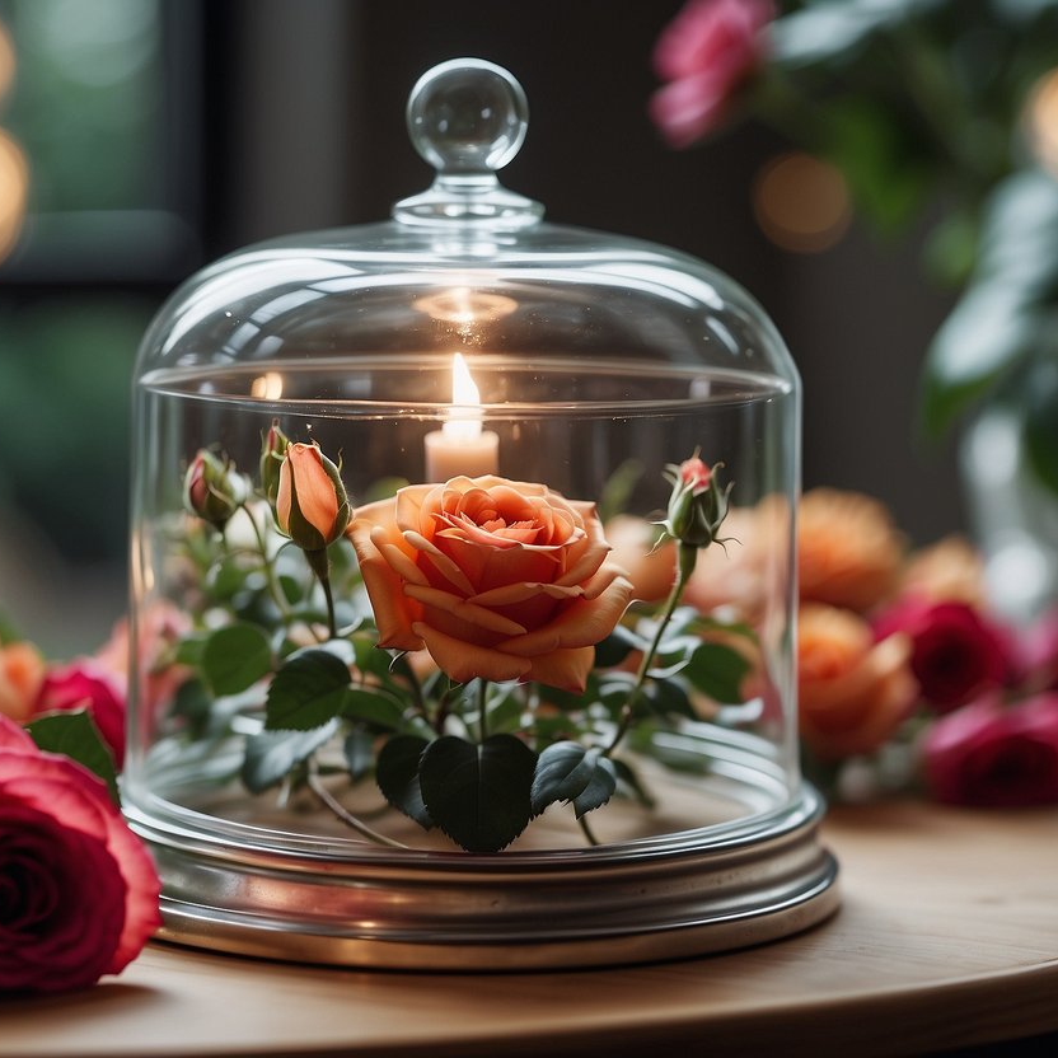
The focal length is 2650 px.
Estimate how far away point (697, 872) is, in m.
0.815
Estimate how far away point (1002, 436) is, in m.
1.207
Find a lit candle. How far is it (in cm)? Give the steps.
Position in the image: (460, 434)
Edges: (457, 476), (463, 354)
Span in pixels = √((463 − 457)² + (476 − 354)²) = 122 px
Real span ≈ 3.9 cm
Distance = focal length × real span / span in pixels = 2650 × 3.9 / 122 = 84.7 cm
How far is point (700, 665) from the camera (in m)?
0.867
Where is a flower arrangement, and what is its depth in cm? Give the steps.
Position in the image: (439, 642)
Edges: (190, 609), (749, 665)
Span in pixels = √((749 − 190)² + (665 − 609)²) = 562 px
Real span ≈ 17.2 cm
Distance = focal length × real span / span in pixels = 2650 × 17.2 / 562 = 81.1 cm
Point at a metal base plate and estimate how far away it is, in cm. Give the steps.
Position in the image: (492, 898)
Edges: (164, 904), (831, 892)
Span in pixels = √((831 − 164)² + (904 − 892)²) = 667 px
Real span ≈ 20.1 cm
Distance = focal length × real span / span in pixels = 2650 × 20.1 / 667 = 79.9 cm
